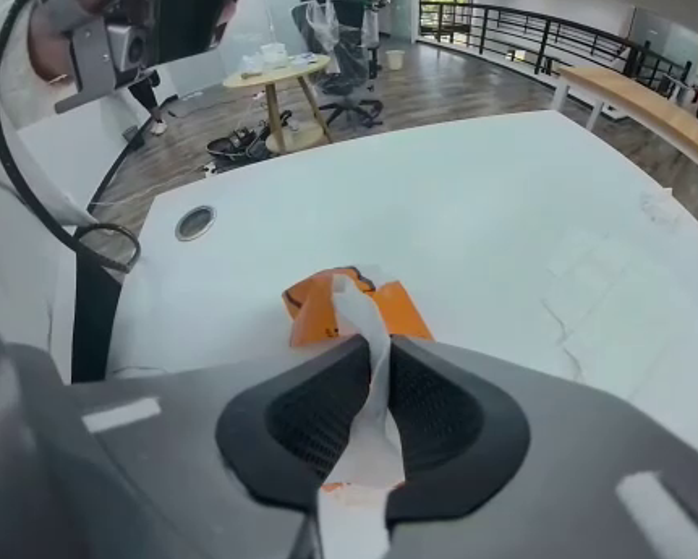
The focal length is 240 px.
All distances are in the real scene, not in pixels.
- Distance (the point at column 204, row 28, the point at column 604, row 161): 59 centimetres
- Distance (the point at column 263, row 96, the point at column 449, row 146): 306 centimetres
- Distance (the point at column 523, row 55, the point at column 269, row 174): 432 centimetres
